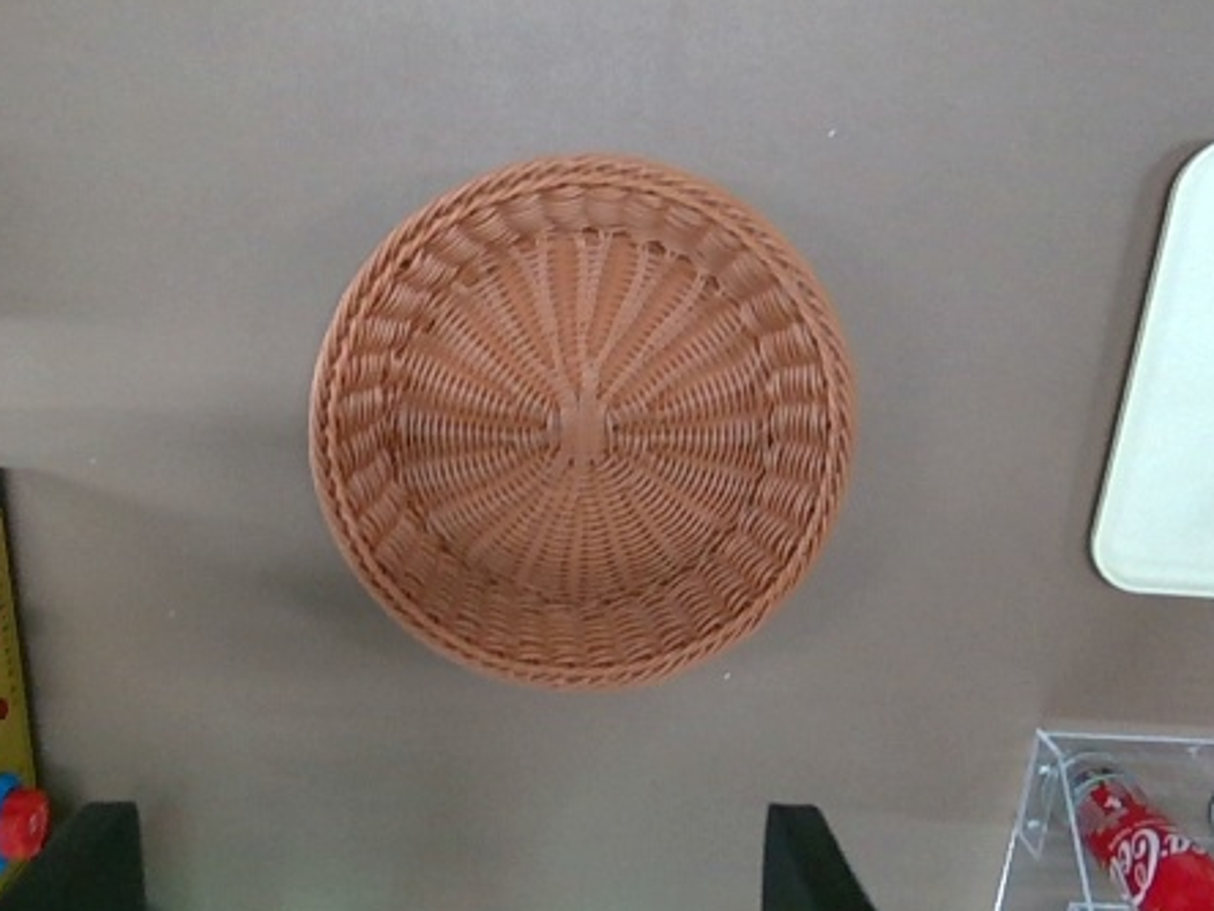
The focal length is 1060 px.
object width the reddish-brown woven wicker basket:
0.287 meters.
